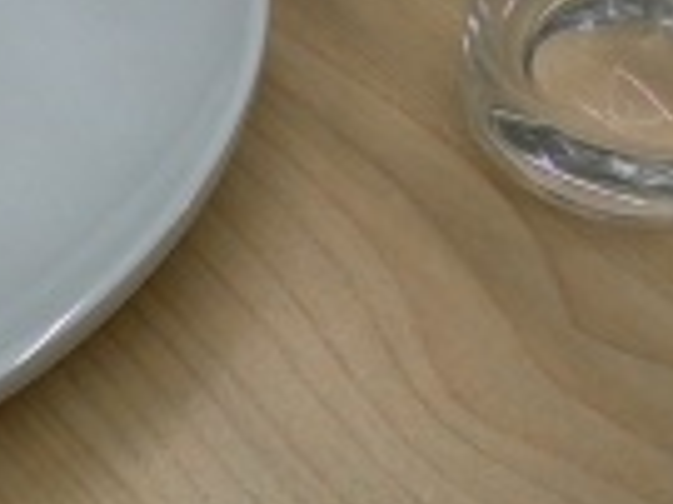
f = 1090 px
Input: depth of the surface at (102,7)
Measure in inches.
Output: 8.3 in
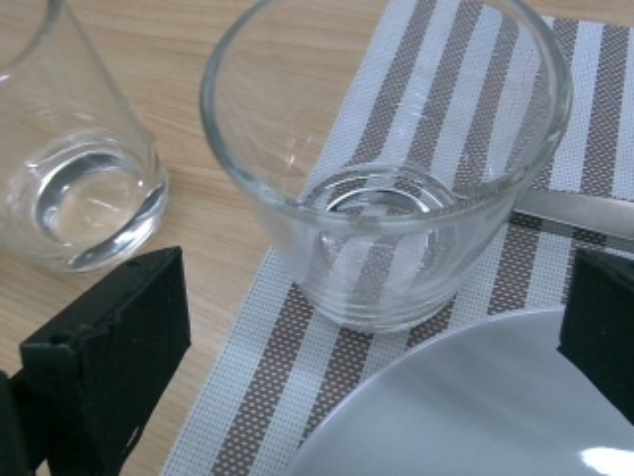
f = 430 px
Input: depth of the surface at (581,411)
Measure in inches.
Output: 4.7 in
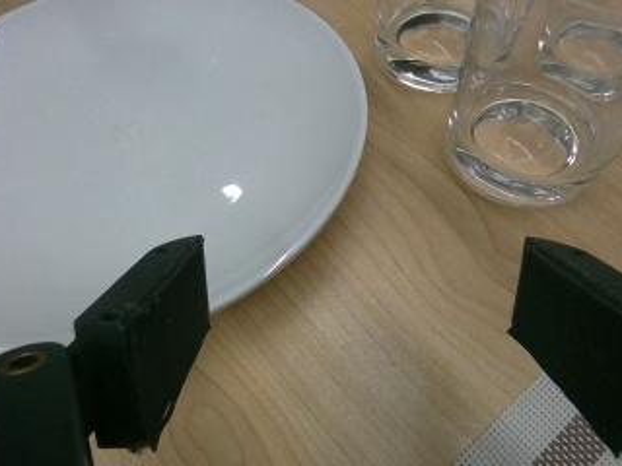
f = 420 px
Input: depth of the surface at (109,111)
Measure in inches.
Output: 7.8 in
